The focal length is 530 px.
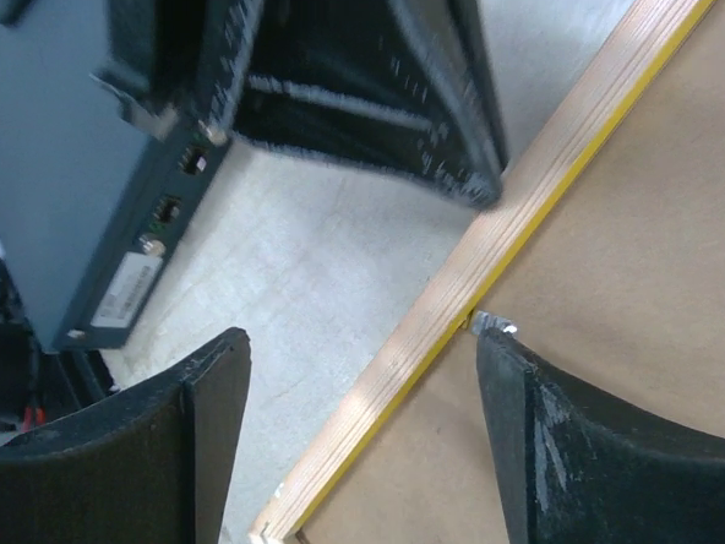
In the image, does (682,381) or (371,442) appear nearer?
(682,381)

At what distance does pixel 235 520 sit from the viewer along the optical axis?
24.3 cm

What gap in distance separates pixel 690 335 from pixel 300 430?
5.96 inches

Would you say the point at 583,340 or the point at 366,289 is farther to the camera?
the point at 366,289

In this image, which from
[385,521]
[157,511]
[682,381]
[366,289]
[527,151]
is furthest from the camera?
[366,289]

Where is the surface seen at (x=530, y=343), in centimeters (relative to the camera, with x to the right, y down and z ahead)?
(5.2, 2.2, 16.2)

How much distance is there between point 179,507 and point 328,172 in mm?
163

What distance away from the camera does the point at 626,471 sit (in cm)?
6.4

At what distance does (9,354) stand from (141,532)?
317 millimetres

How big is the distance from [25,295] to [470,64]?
28.5cm

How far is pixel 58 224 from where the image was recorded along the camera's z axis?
11.22 inches

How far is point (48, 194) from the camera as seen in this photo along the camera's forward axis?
0.975ft

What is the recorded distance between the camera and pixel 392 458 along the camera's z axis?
0.611 ft

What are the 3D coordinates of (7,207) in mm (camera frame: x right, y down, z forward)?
(-219, -40, 329)

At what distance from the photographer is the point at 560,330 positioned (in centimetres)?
15.8

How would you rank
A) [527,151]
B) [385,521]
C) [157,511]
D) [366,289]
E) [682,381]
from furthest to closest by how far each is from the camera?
[366,289], [385,521], [527,151], [682,381], [157,511]

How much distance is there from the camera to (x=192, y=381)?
10.2cm

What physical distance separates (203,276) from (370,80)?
176mm

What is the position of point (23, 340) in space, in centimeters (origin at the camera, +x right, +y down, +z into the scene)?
(-21.9, 4.4, 34.3)

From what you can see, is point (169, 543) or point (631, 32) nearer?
point (169, 543)

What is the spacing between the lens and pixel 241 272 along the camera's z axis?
260 mm

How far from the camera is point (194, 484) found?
10.1cm

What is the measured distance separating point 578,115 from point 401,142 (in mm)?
54
